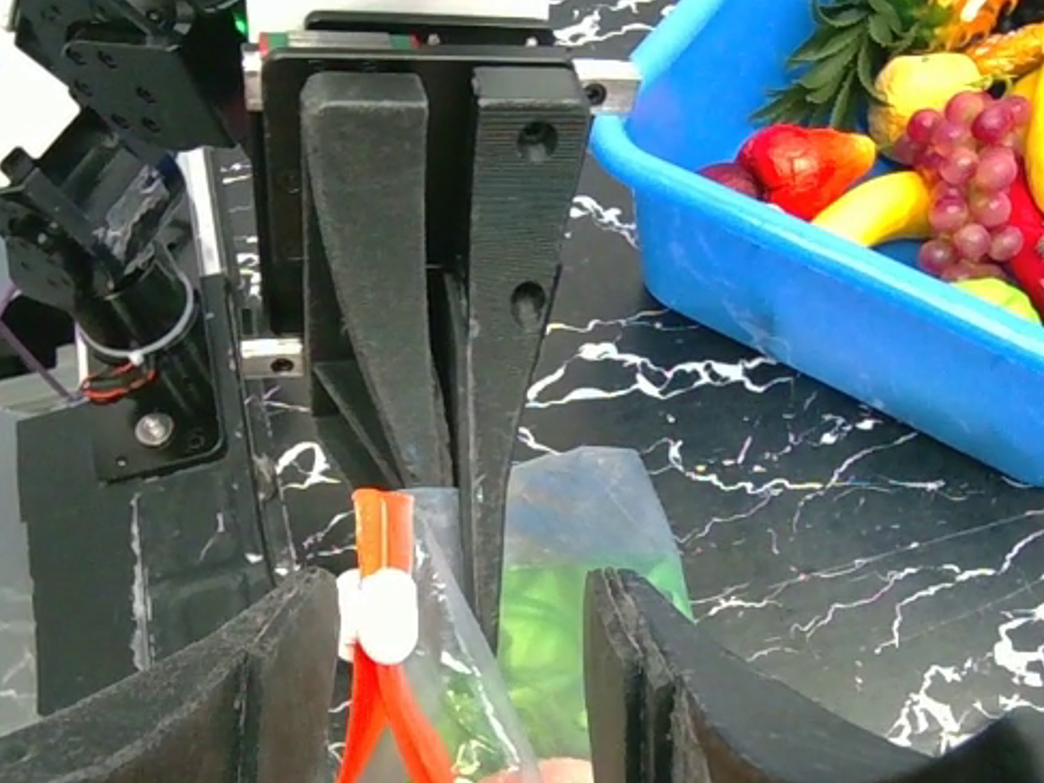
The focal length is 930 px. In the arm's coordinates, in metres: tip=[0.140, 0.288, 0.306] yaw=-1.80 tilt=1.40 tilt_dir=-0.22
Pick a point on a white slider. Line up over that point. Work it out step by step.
White slider: pixel (378, 616)
Going straight down, the gripper lands at: (476, 666)
Error right in the image ≈ -0.015 m
Error up in the image ≈ 0.000 m
Image right, in the arm's axes = (cos(yaw), sin(yaw)) = (cos(-1.80), sin(-1.80)) = (-0.227, -0.974)
Image up, in the arm's axes = (-sin(yaw), cos(yaw)) = (0.974, -0.227)
Move = error right · image right + error up · image up = -0.015 · (-0.227, -0.974) + 0.000 · (0.974, -0.227) = (0.003, 0.015) m
New position = tip + move = (0.140, 0.288) + (0.003, 0.015) = (0.143, 0.303) m
Distance to move = √(0.003² + 0.015²) = 0.015 m
Already lined up (within 0.02 m)? 0.015 < 0.02, so yes
